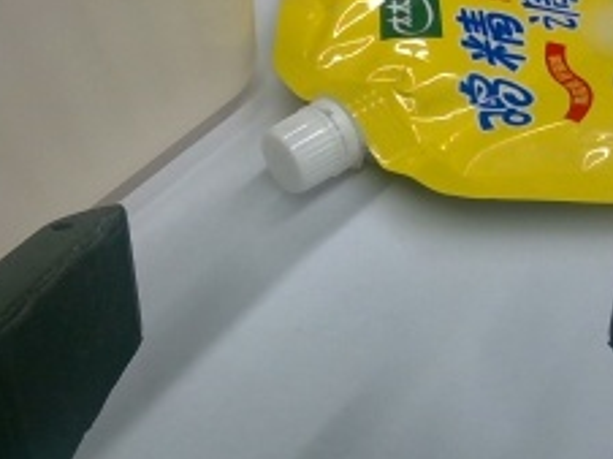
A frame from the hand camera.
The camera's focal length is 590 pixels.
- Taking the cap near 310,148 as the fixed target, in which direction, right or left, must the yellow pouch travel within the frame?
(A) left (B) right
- A
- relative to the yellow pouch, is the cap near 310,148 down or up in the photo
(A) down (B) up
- A
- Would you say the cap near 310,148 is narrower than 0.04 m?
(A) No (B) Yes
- B
